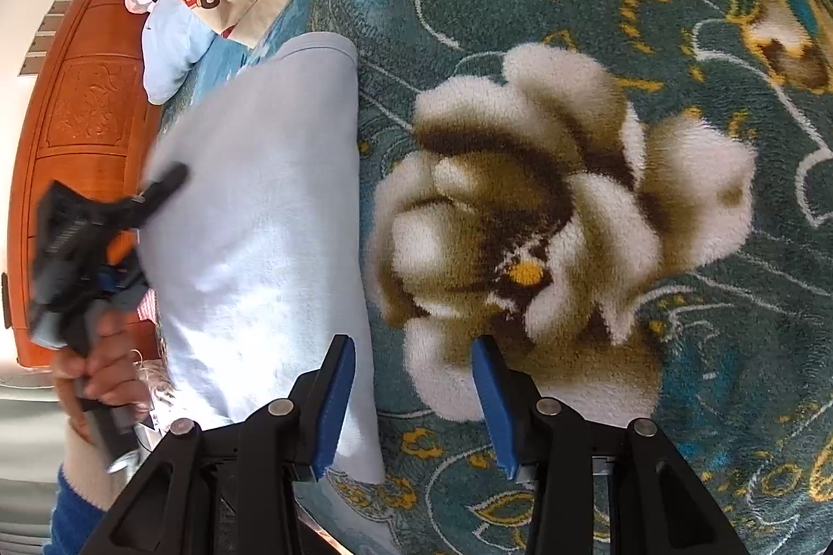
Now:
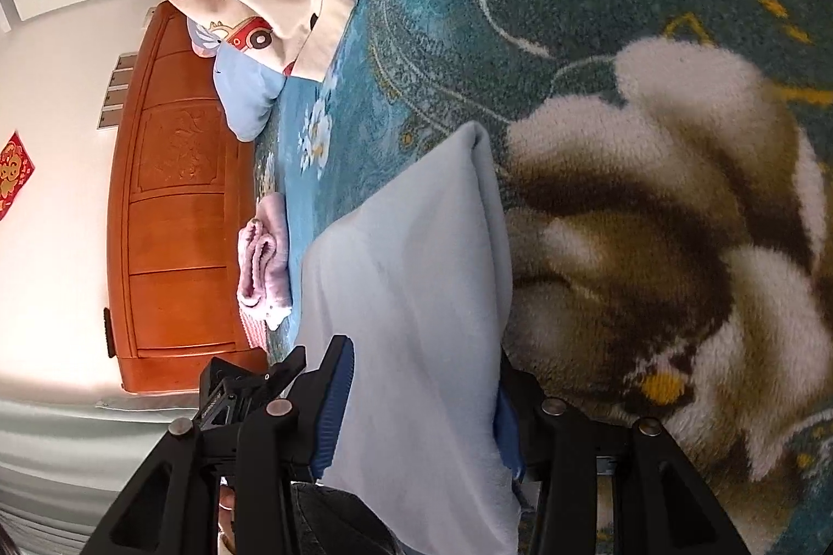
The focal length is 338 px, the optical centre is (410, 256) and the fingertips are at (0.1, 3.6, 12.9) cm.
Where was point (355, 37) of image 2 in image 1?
[296, 12]
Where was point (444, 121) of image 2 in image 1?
[366, 88]
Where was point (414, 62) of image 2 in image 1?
[348, 40]
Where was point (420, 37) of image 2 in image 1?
[358, 21]
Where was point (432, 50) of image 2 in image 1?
[367, 32]
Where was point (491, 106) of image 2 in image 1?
[407, 79]
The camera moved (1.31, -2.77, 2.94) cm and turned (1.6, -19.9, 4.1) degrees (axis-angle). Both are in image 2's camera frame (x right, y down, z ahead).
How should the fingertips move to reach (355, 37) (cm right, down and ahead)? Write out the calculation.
Same point in image 1: (296, 12)
Lens distortion: too large to triangulate
Estimated depth: about 23.2 cm
Right of the camera: about -4.5 cm
Down from the camera: about -18.0 cm
Offset = (right, down, depth) - fingertips = (-4.5, -18.0, 23.2) - (0.1, 3.6, 12.9) = (-4.6, -21.6, 10.3) cm
Between the fingers? no
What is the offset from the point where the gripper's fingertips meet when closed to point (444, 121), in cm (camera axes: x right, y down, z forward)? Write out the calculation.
Same point in image 1: (366, 88)
Lens distortion: too large to triangulate
Estimated depth: about 13.9 cm
Right of the camera: about 1.5 cm
Down from the camera: about -5.9 cm
Offset = (right, down, depth) - fingertips = (1.5, -5.9, 13.9) - (0.1, 3.6, 12.9) = (1.4, -9.5, 1.0) cm
Between the fingers? no
